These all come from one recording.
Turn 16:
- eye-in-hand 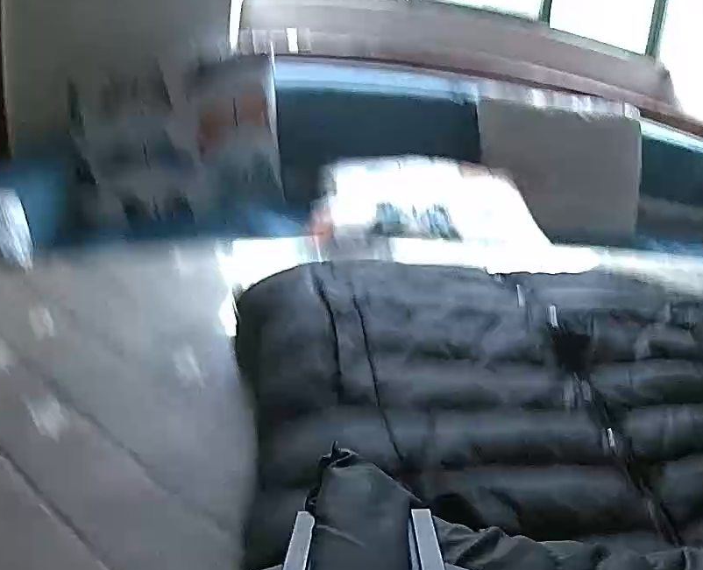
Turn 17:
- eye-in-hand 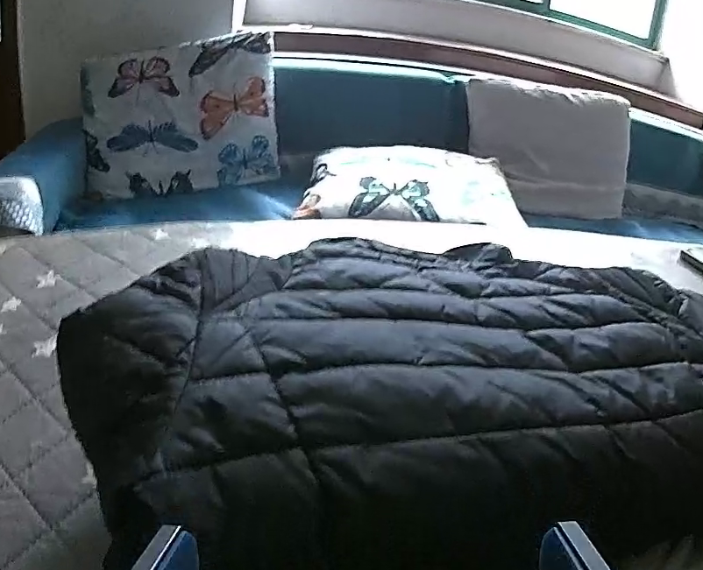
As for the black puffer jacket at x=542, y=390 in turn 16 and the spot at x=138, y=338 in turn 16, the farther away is the spot at x=138, y=338 in turn 16.
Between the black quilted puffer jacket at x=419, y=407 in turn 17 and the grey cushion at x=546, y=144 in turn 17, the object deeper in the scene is the grey cushion.
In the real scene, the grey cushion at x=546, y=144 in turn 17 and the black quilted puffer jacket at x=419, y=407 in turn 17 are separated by 172.1 centimeters, point to point.
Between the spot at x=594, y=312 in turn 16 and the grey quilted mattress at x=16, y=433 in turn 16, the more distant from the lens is the spot at x=594, y=312 in turn 16.
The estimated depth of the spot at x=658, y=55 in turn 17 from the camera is 232.5 centimeters.
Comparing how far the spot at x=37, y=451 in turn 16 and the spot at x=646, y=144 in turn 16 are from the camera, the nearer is the spot at x=37, y=451 in turn 16.
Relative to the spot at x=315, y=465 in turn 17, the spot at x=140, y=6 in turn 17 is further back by 135.8 centimeters.
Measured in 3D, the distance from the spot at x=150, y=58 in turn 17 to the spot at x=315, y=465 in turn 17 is 168.7 centimeters.
